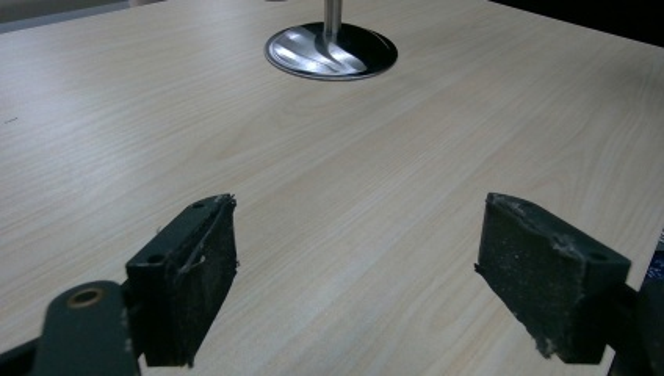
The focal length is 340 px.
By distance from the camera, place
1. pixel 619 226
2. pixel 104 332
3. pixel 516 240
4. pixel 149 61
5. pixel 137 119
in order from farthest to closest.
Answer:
pixel 149 61
pixel 137 119
pixel 619 226
pixel 516 240
pixel 104 332

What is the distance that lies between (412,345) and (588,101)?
31.5 cm

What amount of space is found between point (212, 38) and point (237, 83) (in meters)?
0.114

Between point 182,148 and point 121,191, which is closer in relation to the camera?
point 121,191

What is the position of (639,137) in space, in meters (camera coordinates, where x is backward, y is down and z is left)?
(-0.290, -0.044, -0.264)

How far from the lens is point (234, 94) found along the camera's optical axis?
0.306 meters

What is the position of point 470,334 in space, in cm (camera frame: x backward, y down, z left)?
(-16.3, 7.0, -6.7)

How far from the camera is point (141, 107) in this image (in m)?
0.286

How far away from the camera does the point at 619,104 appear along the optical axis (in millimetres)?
328

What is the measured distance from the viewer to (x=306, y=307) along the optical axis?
169mm

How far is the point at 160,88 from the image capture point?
309mm

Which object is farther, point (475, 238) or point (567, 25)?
point (567, 25)

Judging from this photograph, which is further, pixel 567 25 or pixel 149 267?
pixel 567 25

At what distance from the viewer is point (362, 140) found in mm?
268

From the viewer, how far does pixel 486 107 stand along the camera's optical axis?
1.024ft

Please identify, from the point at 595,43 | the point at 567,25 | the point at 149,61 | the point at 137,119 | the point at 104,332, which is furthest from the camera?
the point at 567,25

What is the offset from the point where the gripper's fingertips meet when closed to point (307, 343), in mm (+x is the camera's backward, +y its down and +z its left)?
(-43, 64, 21)

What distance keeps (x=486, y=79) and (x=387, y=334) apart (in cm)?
29.6

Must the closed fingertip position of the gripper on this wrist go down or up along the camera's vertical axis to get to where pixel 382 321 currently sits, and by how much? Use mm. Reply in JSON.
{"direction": "down", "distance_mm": 58}

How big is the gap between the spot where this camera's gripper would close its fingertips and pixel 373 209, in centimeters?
10.5

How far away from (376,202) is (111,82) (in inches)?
10.70

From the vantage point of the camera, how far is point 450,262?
191mm

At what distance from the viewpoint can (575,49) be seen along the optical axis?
0.419 meters

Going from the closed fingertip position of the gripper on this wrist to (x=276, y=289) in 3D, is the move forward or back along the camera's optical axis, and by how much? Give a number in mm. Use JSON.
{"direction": "forward", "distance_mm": 62}

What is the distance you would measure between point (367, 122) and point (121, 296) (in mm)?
243

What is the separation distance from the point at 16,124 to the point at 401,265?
30.6 centimetres

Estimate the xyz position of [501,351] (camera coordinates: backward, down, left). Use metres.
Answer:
(-0.158, 0.076, -0.079)
